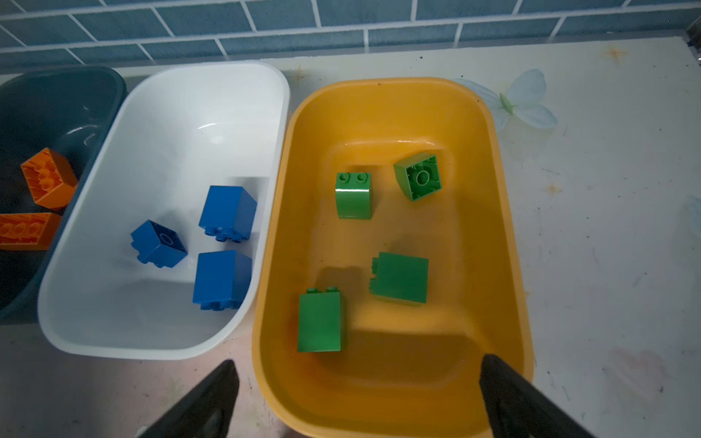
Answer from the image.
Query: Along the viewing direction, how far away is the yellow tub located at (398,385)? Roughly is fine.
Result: The yellow tub located at (398,385) sits about 19 centimeters away.
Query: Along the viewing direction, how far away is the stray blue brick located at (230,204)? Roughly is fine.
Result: The stray blue brick located at (230,204) sits about 22 centimeters away.
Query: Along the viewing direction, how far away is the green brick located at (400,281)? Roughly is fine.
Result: The green brick located at (400,281) sits about 19 centimeters away.
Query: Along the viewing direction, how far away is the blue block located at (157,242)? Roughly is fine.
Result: The blue block located at (157,242) sits about 22 centimeters away.
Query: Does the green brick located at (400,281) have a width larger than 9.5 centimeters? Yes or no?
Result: No.
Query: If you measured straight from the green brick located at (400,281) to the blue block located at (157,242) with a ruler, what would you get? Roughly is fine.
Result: Somewhere around 21 centimeters.
